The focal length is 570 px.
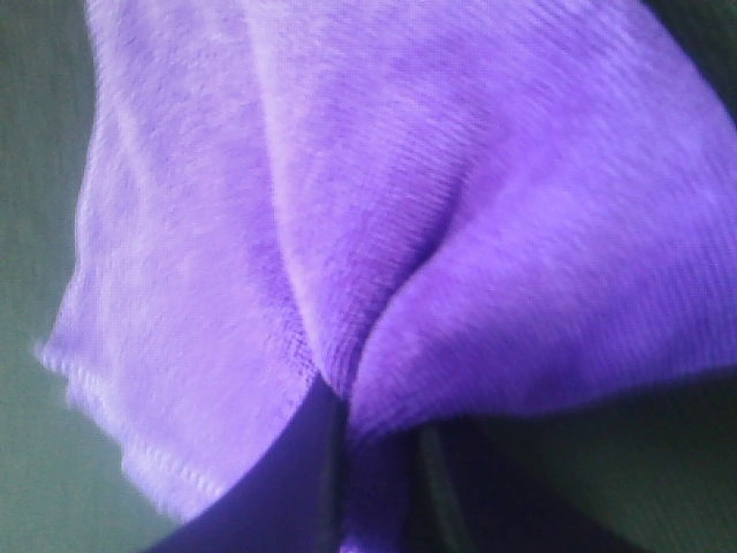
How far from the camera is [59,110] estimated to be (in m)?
0.155

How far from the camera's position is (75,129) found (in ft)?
0.507

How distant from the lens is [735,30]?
0.291 feet

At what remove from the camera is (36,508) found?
204 mm

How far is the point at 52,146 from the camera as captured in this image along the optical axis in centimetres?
16.0

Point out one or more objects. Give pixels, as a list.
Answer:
- towel (380, 207)

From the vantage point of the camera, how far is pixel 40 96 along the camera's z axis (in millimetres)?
157

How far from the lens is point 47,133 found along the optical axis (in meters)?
0.160
